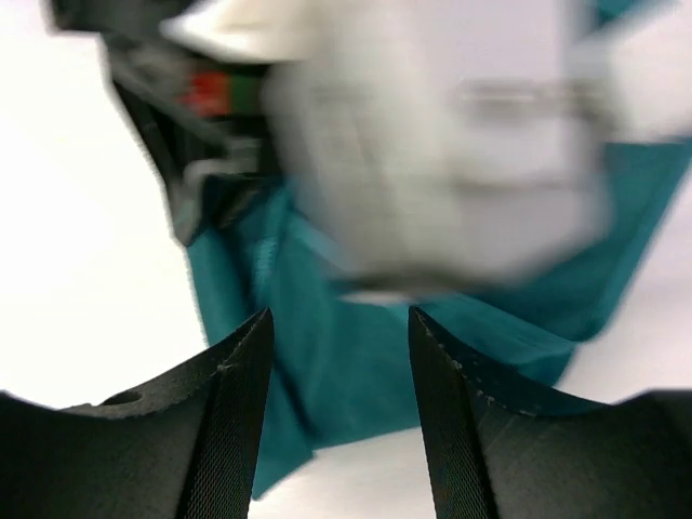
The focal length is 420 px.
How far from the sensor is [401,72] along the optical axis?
55 millimetres

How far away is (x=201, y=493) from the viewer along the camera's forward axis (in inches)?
3.02

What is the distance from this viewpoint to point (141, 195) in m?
0.21

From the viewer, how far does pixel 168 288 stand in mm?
216

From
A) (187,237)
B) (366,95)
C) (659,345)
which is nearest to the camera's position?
(366,95)

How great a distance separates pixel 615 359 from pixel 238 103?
0.21m

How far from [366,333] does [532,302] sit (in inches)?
3.18

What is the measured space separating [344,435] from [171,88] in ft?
0.58

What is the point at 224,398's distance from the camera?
89 mm

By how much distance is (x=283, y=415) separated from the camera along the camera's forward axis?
19.4cm

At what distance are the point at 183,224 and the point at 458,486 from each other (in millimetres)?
140

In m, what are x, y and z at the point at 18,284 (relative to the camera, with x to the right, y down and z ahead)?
(-0.170, 0.013, 0.219)

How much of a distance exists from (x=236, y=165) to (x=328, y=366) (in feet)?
0.44

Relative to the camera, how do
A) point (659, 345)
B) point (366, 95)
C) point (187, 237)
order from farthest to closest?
point (659, 345)
point (187, 237)
point (366, 95)

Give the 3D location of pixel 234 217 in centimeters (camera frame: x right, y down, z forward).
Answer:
(-5.2, -2.0, 20.2)

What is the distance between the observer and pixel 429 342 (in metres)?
0.12

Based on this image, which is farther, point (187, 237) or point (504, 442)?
point (187, 237)

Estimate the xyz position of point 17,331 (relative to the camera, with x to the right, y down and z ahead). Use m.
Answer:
(-0.172, 0.037, 0.221)

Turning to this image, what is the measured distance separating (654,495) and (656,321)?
0.21m

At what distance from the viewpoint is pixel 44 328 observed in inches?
8.66

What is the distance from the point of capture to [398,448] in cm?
21.5

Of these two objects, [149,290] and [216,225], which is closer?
[216,225]
